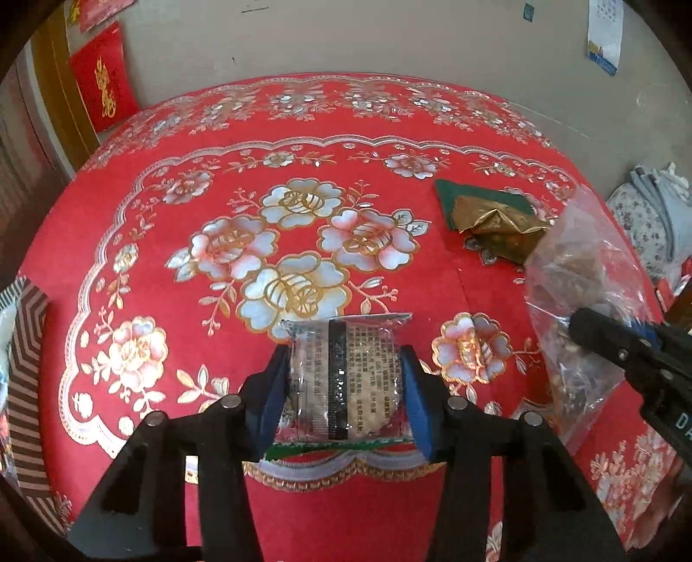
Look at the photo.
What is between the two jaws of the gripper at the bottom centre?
A clear-wrapped package with a dark vertical stripe is between the two jaws.
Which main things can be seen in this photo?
A black and blue gripper, a clear-wrapped package, a green and gold packet, a clear plastic bag, and a table with a floral cloth are in view.
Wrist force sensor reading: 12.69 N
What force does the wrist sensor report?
12.69 N
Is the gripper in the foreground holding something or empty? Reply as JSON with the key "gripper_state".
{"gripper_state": "holding something"}
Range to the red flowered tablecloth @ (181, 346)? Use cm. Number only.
12
